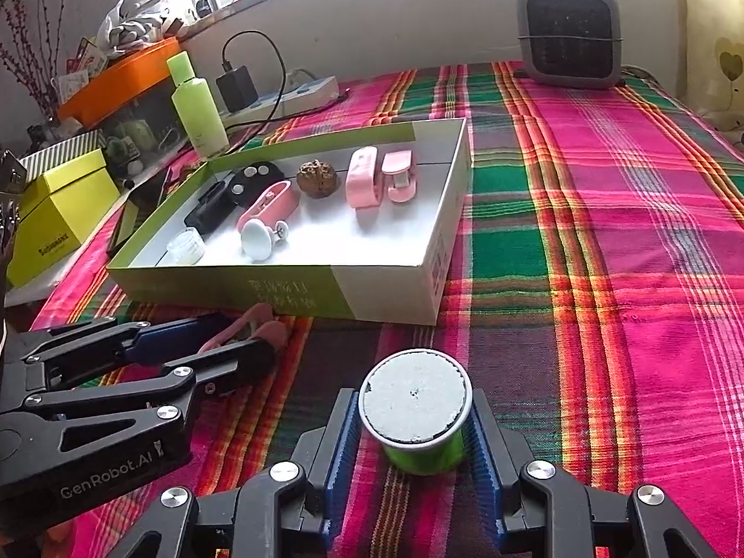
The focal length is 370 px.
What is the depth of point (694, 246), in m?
0.157
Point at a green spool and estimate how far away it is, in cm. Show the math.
Position in the image: (420, 416)
Edges: (358, 401), (468, 419)
Size in the image = √((468 - 358)² + (419 - 401)²) = 111 px
Actual size ≈ 3.3 cm
Depth = focal length · actual size / size in the image = 370 · 3.3 / 111 = 11.0 cm
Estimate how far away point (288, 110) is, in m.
0.446
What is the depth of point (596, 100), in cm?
31.2
